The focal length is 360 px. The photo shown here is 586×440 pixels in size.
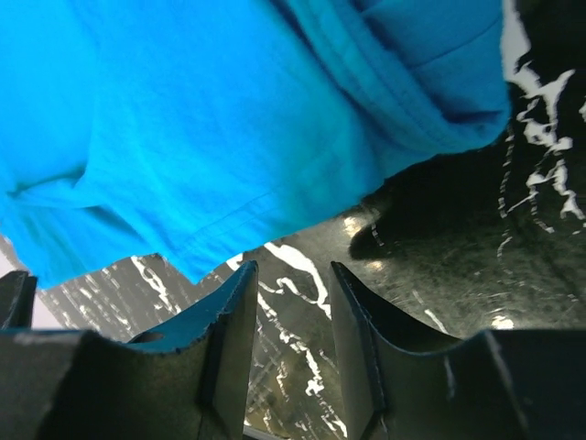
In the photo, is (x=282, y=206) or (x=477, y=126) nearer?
(x=477, y=126)

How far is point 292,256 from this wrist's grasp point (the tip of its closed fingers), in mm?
25

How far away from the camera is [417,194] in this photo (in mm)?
120

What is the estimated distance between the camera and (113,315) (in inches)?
16.82

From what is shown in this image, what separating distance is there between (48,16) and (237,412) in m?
0.211

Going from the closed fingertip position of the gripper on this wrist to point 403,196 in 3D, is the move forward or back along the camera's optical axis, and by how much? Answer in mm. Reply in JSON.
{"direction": "back", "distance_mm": 26}

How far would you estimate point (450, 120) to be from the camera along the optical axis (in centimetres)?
8.9

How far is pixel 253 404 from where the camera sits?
1.020 feet

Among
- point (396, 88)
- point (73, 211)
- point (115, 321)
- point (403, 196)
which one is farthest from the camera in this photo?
point (115, 321)

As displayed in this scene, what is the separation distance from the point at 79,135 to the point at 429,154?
228 millimetres

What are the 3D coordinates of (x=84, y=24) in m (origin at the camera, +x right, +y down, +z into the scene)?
(-0.100, -0.094, 0.167)

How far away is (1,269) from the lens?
27.00 inches

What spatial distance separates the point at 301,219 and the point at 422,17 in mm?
74

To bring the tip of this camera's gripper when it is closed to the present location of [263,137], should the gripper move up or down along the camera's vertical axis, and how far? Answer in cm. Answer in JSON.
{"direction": "up", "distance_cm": 4.7}

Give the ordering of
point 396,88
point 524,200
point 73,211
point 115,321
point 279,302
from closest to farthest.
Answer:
point 396,88, point 524,200, point 279,302, point 73,211, point 115,321

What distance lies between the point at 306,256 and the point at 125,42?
0.376ft

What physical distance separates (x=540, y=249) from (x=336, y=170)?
0.065 metres

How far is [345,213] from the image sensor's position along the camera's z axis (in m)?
0.141

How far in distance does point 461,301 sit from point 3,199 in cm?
52.0

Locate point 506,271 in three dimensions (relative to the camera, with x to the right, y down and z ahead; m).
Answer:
(0.068, 0.016, 0.115)

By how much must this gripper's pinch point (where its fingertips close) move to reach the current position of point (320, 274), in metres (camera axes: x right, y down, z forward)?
(0.013, 0.004, 0.020)

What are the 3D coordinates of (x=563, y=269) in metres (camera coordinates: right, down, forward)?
(0.079, 0.014, 0.105)

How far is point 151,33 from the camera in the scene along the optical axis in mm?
125

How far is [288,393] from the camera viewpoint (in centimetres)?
25.9

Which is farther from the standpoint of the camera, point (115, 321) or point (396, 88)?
point (115, 321)

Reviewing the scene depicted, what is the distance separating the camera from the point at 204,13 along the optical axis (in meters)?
0.104
